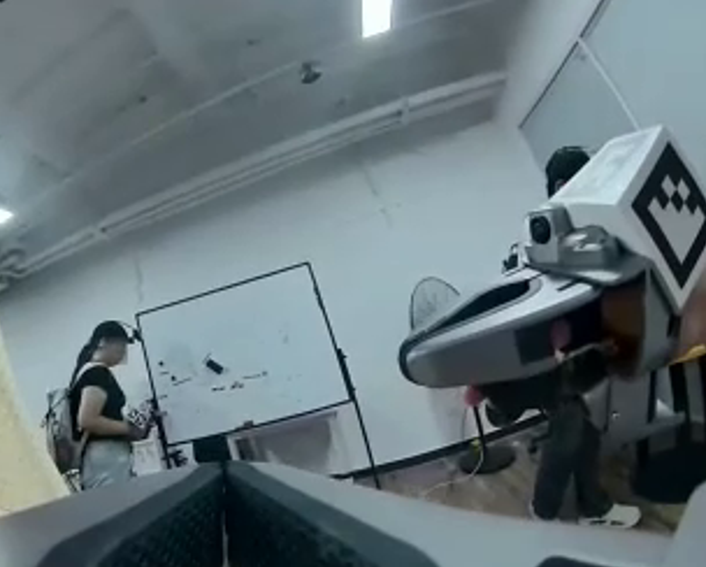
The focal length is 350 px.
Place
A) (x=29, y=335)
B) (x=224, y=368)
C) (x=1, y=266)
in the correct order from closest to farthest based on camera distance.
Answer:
(x=224, y=368), (x=1, y=266), (x=29, y=335)

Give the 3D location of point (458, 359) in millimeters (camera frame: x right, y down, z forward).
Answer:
(56, 39, 192)

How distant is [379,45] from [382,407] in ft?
10.04

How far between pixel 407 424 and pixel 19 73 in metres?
4.20

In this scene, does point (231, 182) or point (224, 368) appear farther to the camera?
point (231, 182)

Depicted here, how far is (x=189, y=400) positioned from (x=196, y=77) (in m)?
2.79

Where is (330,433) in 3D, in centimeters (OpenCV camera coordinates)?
(-13.2, 125.0, 286.4)

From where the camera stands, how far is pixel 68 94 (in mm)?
2030

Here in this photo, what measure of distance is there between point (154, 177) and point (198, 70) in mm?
1123

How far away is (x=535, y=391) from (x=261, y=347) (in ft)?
6.91

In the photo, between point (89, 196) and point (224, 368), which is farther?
point (89, 196)

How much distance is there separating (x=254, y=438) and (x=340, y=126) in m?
2.71

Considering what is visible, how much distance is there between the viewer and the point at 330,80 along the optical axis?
309.8cm

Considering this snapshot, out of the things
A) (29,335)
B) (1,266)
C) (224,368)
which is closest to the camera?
(224,368)

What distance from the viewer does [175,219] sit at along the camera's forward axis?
10.509ft

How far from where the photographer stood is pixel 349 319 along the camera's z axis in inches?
121.62

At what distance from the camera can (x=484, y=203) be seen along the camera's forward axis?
3330mm

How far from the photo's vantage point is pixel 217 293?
221.7cm

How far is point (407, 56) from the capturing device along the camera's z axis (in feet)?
10.32

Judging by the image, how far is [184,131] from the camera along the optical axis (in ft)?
9.51

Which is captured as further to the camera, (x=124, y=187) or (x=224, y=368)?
(x=124, y=187)

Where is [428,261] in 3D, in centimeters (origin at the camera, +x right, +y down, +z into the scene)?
(65.8, -19.0, 321.4)

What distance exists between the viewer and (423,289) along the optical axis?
278.3 cm
